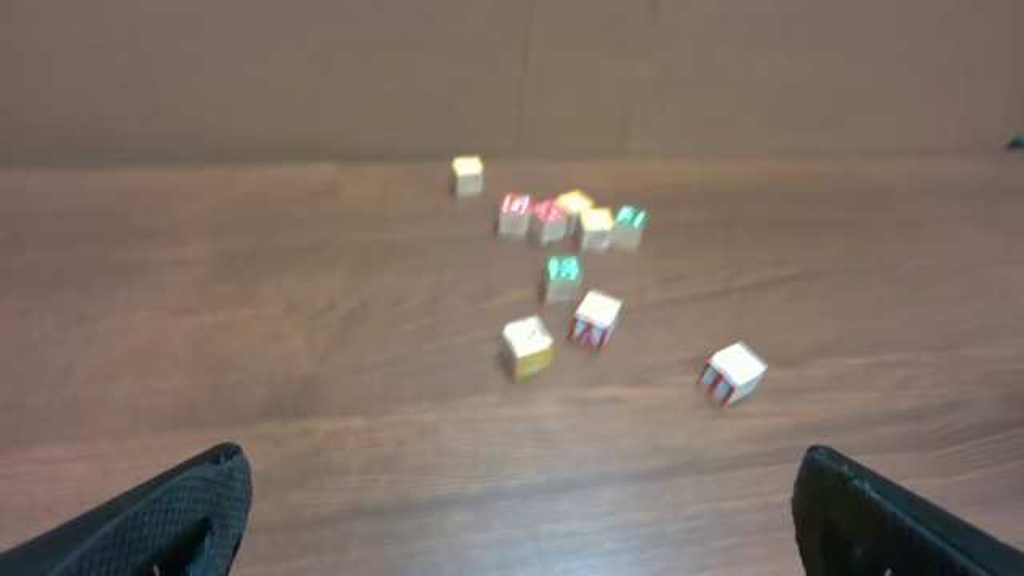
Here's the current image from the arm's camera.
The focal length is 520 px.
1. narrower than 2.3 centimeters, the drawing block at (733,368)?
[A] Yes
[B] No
B
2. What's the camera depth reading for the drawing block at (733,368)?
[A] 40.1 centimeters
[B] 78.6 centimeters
A
